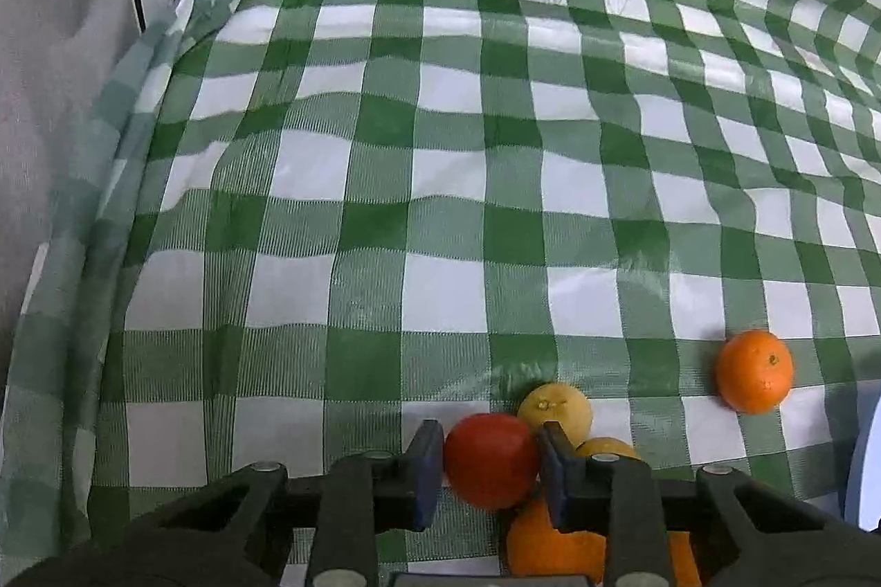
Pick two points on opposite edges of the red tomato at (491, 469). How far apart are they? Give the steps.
True span ≈ 3.0 cm
Edge pixels: (491, 413), (491, 509)
Span in the image = 509 − 413 = 96 px
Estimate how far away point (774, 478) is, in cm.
21.3
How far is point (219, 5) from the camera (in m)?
0.233
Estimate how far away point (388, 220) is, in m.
0.210
